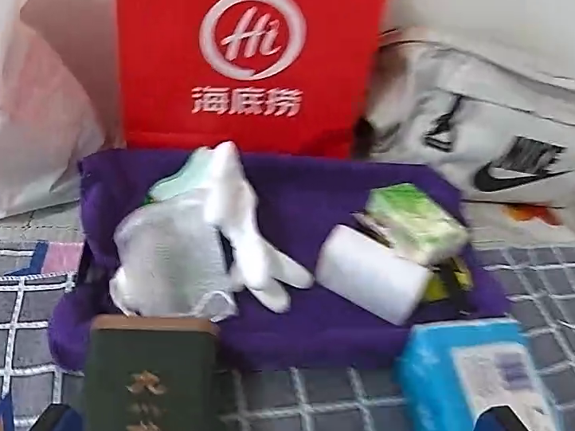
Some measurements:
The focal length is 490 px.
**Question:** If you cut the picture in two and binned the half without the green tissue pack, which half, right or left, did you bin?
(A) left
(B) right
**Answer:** A

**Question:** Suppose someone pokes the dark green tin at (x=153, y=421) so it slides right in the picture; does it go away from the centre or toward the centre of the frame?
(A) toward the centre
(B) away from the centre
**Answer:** A

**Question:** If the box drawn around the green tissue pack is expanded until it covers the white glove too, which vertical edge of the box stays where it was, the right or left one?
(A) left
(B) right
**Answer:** B

